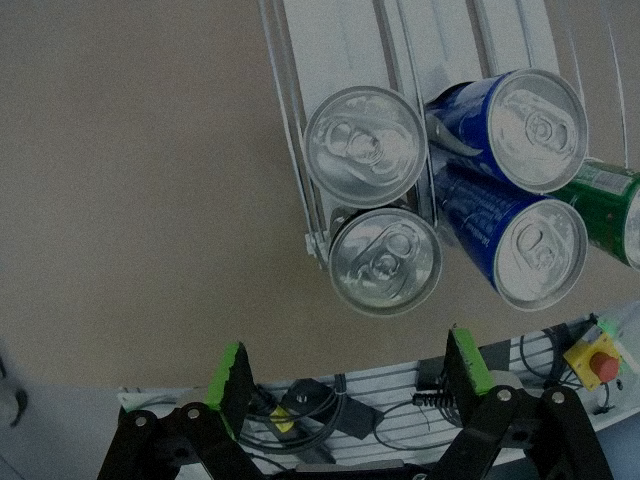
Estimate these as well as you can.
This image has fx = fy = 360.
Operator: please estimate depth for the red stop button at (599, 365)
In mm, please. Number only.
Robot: 382
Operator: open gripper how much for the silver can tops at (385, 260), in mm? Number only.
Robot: 52
